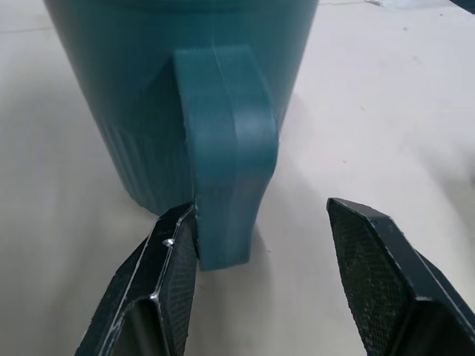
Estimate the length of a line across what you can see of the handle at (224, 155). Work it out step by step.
Real size ≈ 1.9 cm
Opposite edges: (189, 160), (278, 148)
Size in the image = √((278 − 189)² + (160 − 148)²) = 90 px
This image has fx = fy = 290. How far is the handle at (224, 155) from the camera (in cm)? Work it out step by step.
Distance = focal length × real size / size in the image = 290 × 1.9 / 90 = 6.1 cm
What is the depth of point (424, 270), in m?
0.06
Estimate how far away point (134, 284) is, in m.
0.06
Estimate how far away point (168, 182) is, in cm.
10.3
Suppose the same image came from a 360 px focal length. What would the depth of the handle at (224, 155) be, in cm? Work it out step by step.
Distance = focal length × real size / size in the image = 360 × 1.9 / 90 = 7.6 cm
